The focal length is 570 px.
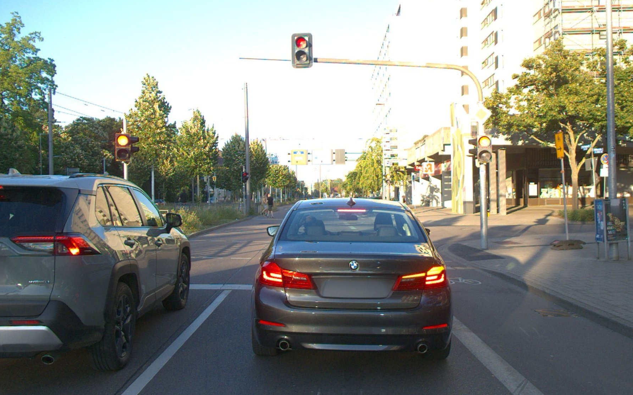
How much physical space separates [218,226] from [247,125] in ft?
66.4

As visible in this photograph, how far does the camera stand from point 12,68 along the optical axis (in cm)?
6276

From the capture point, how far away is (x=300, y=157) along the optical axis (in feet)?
247

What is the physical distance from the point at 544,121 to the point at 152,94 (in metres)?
21.2

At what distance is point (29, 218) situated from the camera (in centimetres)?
426

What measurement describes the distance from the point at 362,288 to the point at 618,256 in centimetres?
977

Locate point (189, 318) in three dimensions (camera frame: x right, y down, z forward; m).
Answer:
(-1.58, 1.44, 7.15)

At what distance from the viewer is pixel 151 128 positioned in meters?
26.6

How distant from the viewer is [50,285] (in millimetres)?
4113

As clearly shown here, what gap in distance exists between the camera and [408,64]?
16489 mm

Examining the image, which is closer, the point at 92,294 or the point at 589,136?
the point at 92,294

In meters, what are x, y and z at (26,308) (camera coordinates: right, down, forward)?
(-2.09, 0.76, 4.14)

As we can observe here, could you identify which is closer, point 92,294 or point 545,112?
point 92,294

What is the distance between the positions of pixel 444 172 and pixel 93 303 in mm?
52989

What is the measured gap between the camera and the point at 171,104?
2664cm

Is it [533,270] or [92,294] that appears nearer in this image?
[92,294]

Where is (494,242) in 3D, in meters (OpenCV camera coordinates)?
(5.63, 1.35, 18.08)

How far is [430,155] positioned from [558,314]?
4643 cm

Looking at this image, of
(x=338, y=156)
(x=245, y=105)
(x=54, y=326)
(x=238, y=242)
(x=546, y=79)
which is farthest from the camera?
(x=338, y=156)

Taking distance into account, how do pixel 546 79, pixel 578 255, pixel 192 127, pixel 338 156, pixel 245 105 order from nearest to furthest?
pixel 578 255 < pixel 546 79 < pixel 192 127 < pixel 245 105 < pixel 338 156

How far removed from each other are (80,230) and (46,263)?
1.13 ft

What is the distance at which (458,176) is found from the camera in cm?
4331

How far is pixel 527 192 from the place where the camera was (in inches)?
1874
